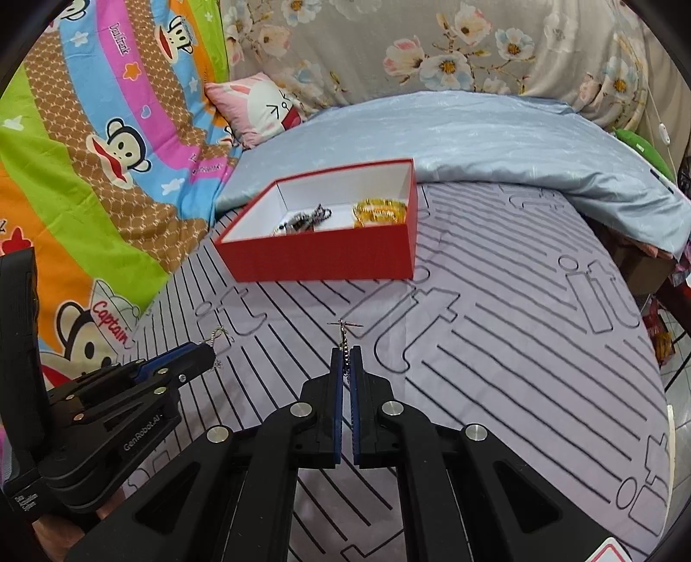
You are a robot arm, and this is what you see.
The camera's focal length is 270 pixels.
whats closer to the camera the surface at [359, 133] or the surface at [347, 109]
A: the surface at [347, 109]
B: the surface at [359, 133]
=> B: the surface at [359, 133]
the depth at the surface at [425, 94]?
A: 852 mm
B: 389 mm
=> A: 852 mm
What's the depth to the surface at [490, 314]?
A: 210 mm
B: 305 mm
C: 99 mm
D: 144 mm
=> A: 210 mm
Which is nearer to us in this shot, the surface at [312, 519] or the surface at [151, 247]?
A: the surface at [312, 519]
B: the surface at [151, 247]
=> A: the surface at [312, 519]
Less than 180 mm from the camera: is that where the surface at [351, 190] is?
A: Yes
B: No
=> B: No
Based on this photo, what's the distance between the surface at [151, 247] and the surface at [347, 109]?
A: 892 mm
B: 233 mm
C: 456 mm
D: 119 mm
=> A: 892 mm
